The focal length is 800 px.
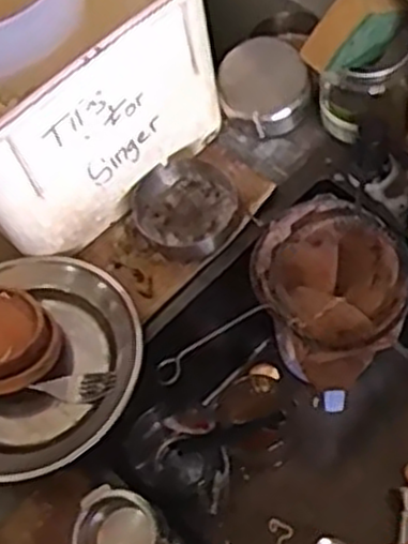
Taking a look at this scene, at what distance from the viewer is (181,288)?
77.4cm

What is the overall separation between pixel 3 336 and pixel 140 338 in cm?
12.2

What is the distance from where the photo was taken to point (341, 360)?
2.318 feet

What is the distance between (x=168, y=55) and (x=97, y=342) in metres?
0.264

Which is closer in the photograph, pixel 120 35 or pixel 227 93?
pixel 120 35

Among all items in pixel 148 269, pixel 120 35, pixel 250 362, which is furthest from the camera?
pixel 250 362

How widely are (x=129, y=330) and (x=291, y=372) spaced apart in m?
0.282

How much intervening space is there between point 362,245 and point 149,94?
0.242 m

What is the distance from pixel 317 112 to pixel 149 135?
0.191 metres

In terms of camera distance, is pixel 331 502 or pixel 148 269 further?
pixel 331 502

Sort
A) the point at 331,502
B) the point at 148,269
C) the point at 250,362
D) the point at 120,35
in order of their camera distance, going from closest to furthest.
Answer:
the point at 120,35 < the point at 148,269 < the point at 250,362 < the point at 331,502

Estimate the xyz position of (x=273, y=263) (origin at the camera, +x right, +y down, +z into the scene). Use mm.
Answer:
(67, -7, 766)

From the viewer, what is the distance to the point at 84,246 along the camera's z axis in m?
0.809

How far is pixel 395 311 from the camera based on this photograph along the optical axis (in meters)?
0.730

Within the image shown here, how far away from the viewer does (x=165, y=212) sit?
2.688 ft

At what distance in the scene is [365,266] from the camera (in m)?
0.756

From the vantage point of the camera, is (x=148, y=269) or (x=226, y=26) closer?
(x=148, y=269)

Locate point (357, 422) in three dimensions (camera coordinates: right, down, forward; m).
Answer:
(0.217, 0.213, 1.104)

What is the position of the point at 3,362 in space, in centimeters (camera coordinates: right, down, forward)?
(-17.2, 7.9, 70.6)

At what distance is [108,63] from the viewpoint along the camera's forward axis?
66.9 cm

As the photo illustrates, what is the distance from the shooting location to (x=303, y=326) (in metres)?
0.711

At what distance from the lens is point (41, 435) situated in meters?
0.710

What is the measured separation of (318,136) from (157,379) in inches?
12.20
